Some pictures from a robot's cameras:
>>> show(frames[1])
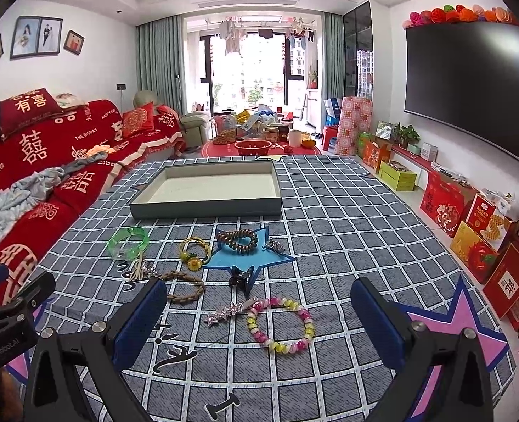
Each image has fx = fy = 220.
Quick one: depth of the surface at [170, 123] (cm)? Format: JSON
{"answer_cm": 212.6}
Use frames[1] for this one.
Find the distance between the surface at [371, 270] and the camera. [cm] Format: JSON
{"answer_cm": 26.2}
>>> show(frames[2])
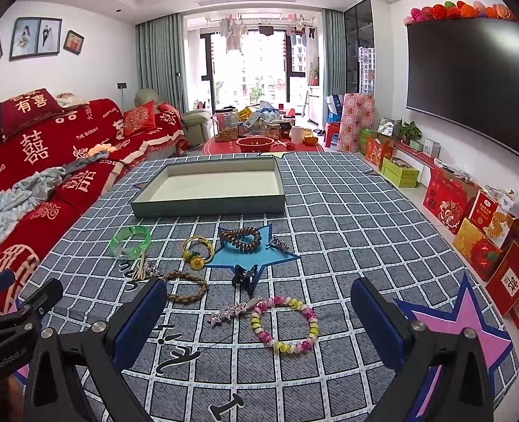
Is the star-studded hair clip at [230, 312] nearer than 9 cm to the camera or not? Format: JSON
{"answer": false}
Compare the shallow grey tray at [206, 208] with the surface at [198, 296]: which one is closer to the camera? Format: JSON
{"answer": "surface at [198, 296]"}
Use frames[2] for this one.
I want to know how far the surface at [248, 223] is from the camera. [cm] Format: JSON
{"answer_cm": 35.8}
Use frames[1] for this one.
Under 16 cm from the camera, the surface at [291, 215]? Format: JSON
{"answer": false}
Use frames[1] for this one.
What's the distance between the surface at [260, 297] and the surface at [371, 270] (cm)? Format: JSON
{"answer_cm": 15.6}
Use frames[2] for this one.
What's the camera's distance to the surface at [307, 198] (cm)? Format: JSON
{"answer_cm": 42.1}
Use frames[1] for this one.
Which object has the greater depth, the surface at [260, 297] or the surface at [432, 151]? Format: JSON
{"answer": "surface at [432, 151]"}
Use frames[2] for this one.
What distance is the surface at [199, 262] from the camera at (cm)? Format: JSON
{"answer_cm": 27.3}
